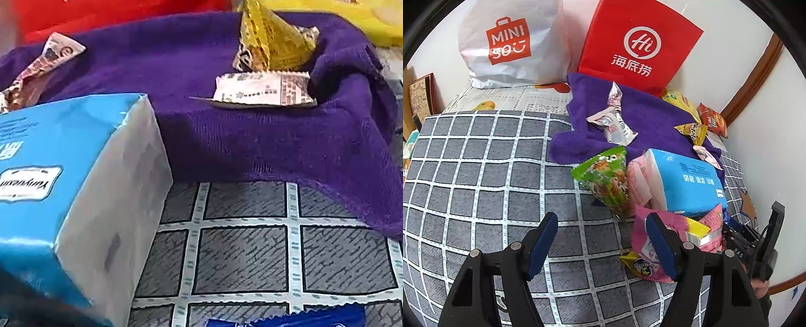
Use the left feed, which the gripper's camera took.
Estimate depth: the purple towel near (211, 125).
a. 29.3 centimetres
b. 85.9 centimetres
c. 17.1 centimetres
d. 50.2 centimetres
c. 17.1 centimetres
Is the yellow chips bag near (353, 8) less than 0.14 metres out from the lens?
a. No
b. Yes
a. No
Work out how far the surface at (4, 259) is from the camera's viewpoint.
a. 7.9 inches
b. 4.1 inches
b. 4.1 inches
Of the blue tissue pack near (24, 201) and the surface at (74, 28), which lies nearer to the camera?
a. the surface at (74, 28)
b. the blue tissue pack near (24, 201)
b. the blue tissue pack near (24, 201)
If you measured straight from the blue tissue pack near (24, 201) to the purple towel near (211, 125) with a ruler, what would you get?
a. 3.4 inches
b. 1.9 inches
a. 3.4 inches
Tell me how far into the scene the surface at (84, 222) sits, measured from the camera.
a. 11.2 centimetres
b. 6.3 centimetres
a. 11.2 centimetres
